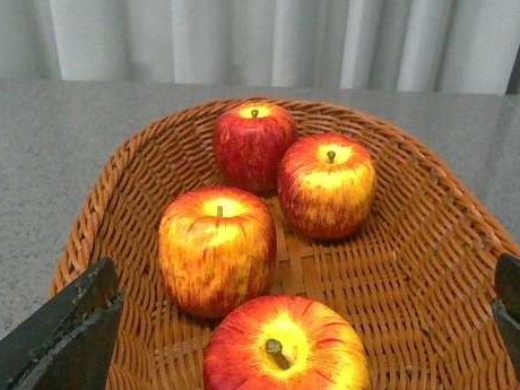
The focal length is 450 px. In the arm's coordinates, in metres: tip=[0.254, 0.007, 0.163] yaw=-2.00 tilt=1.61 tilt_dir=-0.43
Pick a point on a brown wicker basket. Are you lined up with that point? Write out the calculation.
Brown wicker basket: at (123, 162)
Spot straight below the gripper: below the image
Gap right in the image ≈ -0.100 m
Gap up in the image ≈ 0.206 m
Image right, in the arm's axes = (cos(yaw), sin(yaw)) = (cos(-2.00), sin(-2.00)) = (-0.416, -0.909)
Image up, in the arm's axes = (-sin(yaw), cos(yaw)) = (0.909, -0.416)
Move = gap right * image right + gap up * image up = -0.100 * (-0.416, -0.909) + 0.206 * (0.909, -0.416) = (0.229, 0.005) m
Target = tip + move = (0.254, 0.007) + (0.229, 0.005) = (0.483, 0.012) m
Distance to move = sqrt(0.229^2 + 0.005^2) = 0.229 m
Lined up (within 0.02 m)? 0.229 >= 0.02, so no
